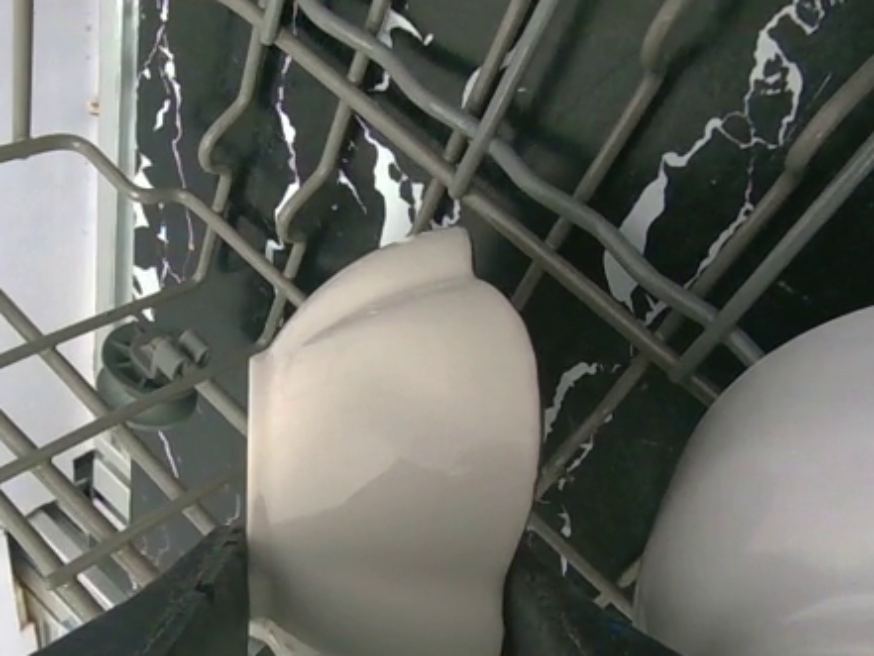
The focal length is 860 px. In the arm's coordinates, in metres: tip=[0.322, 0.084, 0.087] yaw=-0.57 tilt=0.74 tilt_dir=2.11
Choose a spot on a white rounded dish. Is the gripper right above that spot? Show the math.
White rounded dish: at (391, 381)
Spot straight below the gripper: (560, 411)
Offset right in the image ≈ 0.014 m (measured in the arm's xy plane; from this camera angle, the point appears left of the landing spot)
Offset up in the image ≈ 0.043 m
Image right, in the arm's axes = (cos(yaw), sin(yaw)) = (cos(-0.57), sin(-0.57)) = (0.842, -0.540)
Image up, in the arm's axes = (-sin(yaw), cos(yaw)) = (0.540, 0.842)
Move = offset right * image right + offset up * image up = 0.014 * (0.842, -0.540) + 0.043 * (0.540, 0.842) = (0.035, 0.029) m
Target = tip + move = (0.322, 0.084) + (0.035, 0.029) = (0.357, 0.113) m
Distance to move = sqrt(0.035^2 + 0.029^2) = 0.045 m
Lined up (within 0.02 m)? 0.045 >= 0.02, so no
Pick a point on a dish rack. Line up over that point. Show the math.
Dish rack: at (688, 337)
Spot straight below the gripper: (560, 411)
Offset right in the image ≈ 0.025 m
Offset up in the image ≈ 0.027 m
Image right, in the arm's axes = (cos(yaw), sin(yaw)) = (cos(-0.57), sin(-0.57)) = (0.842, -0.540)
Image up, in the arm's axes = (-sin(yaw), cos(yaw)) = (0.540, 0.842)
Move = offset right * image right + offset up * image up = 0.025 * (0.842, -0.540) + 0.027 * (0.540, 0.842) = (0.036, 0.009) m
Target = tip + move = (0.322, 0.084) + (0.036, 0.009) = (0.358, 0.093) m
Distance to move = sqrt(0.036^2 + 0.009^2) = 0.037 m
Lined up already (within 0.02 m)? 0.037 >= 0.02, so no
